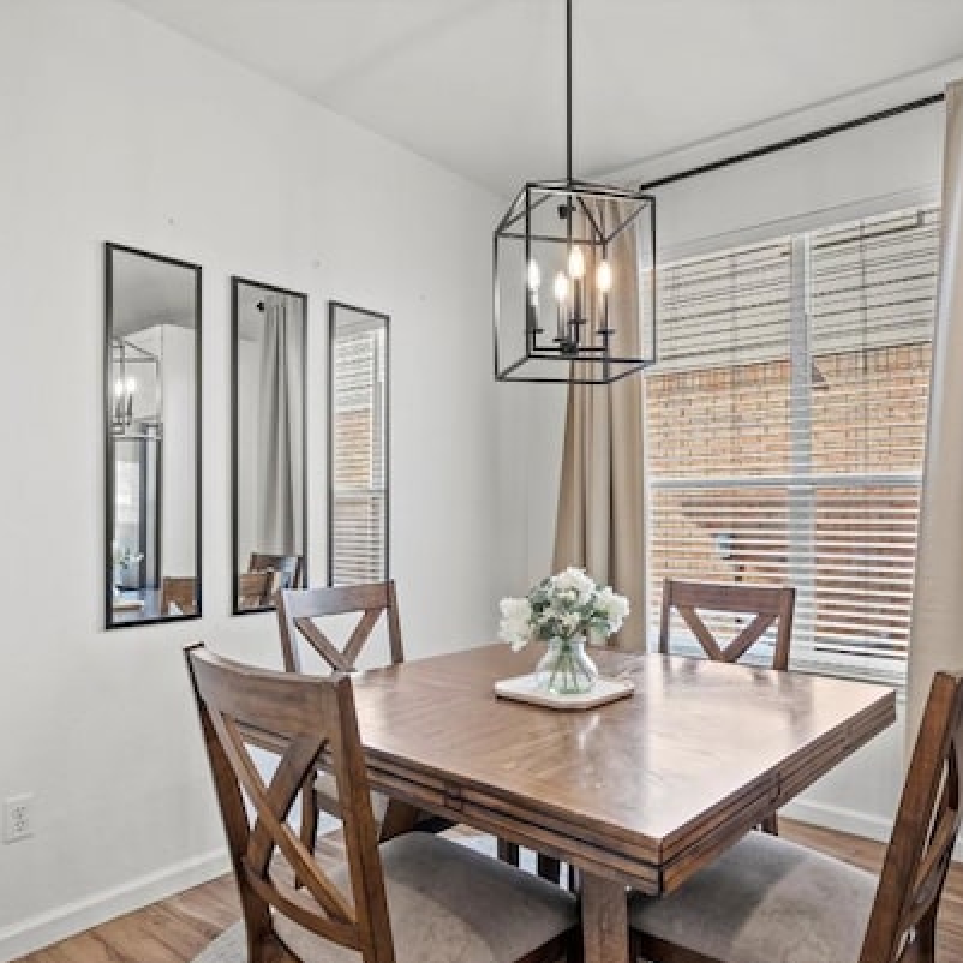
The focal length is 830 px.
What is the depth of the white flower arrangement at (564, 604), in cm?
190.5
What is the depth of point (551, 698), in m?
1.95
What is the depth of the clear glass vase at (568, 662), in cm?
196.6
